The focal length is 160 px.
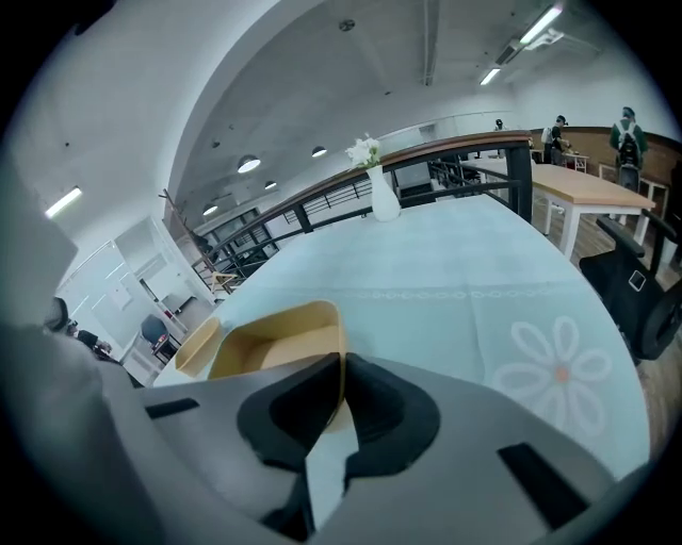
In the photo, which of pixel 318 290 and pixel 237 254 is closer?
pixel 318 290

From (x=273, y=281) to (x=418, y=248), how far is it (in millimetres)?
462

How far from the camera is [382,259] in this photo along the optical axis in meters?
0.383

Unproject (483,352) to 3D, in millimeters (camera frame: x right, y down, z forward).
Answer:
(157, 88, 137)

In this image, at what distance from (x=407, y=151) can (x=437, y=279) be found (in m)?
0.644

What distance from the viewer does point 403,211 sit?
63.0cm

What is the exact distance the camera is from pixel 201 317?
2.635m

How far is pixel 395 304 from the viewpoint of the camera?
9.96 inches

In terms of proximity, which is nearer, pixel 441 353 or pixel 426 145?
pixel 441 353

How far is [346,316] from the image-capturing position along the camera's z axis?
27.3 cm

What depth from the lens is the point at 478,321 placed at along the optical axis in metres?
0.167

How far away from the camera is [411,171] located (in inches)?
200.56

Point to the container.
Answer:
[273, 342]

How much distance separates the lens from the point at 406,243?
0.404 metres

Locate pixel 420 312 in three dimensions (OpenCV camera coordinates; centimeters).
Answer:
(11.3, 5.6, 22.1)

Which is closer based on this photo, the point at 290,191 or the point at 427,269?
the point at 427,269

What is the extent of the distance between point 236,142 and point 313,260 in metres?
5.009

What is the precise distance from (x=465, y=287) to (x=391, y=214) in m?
0.434
